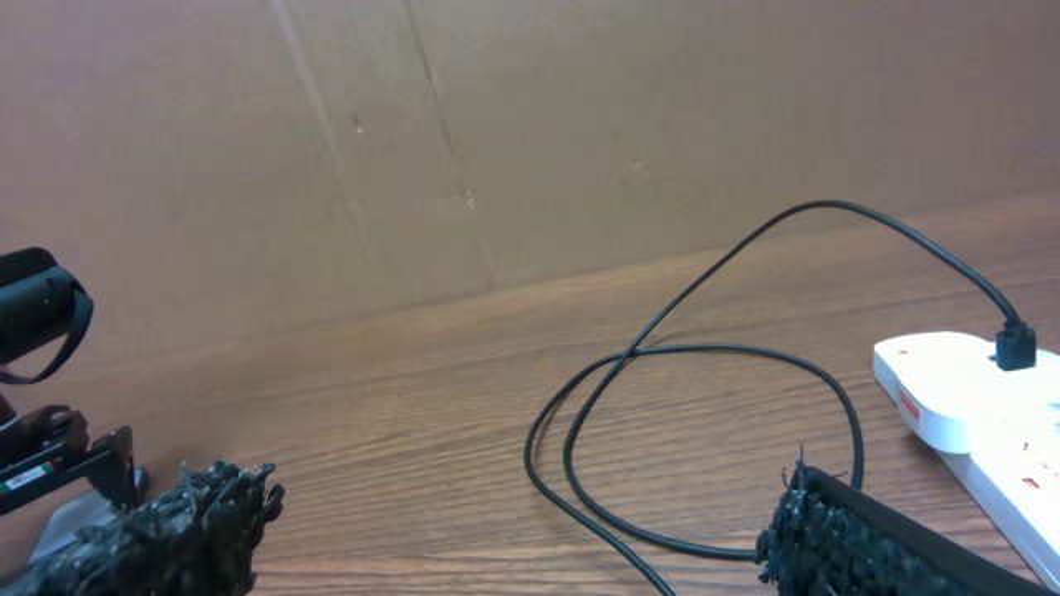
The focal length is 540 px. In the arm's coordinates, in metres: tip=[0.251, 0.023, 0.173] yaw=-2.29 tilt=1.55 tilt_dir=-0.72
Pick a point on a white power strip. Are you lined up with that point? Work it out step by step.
White power strip: at (981, 411)
Where the gripper would land, going straight down: below the picture
Error right in the picture ≈ 0.190 m
Error up in the picture ≈ 0.137 m
Picture right, in the arm's axes = (cos(yaw), sin(yaw)) = (cos(-2.29), sin(-2.29)) = (-0.659, -0.752)
Picture up, in the arm's axes = (-sin(yaw), cos(yaw)) = (0.752, -0.659)
Move = error right * picture right + error up * picture up = 0.190 * (-0.659, -0.752) + 0.137 * (0.752, -0.659) = (-0.022, -0.233) m
Goal = tip + move = (0.251, 0.023) + (-0.022, -0.233) = (0.229, -0.210) m
Length of the move = sqrt((-0.022)^2 + (-0.233)^2) = 0.234 m
Lined up (within 0.02 m)? 0.234 >= 0.02, so no
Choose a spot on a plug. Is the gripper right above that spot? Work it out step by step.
Plug: at (1017, 345)
Where the gripper would land, going straight down: below the picture
Error right in the picture ≈ 0.213 m
Error up in the picture ≈ 0.150 m
Picture right, in the arm's axes = (cos(yaw), sin(yaw)) = (cos(-2.29), sin(-2.29)) = (-0.659, -0.752)
Picture up, in the arm's axes = (-sin(yaw), cos(yaw)) = (0.752, -0.659)
Move = error right * picture right + error up * picture up = 0.213 * (-0.659, -0.752) + 0.150 * (0.752, -0.659) = (-0.028, -0.259) m
Goal = tip + move = (0.251, 0.023) + (-0.028, -0.259) = (0.223, -0.236) m
Length of the move = sqrt((-0.028)^2 + (-0.259)^2) = 0.261 m
Lined up (within 0.02 m)? 0.261 >= 0.02, so no
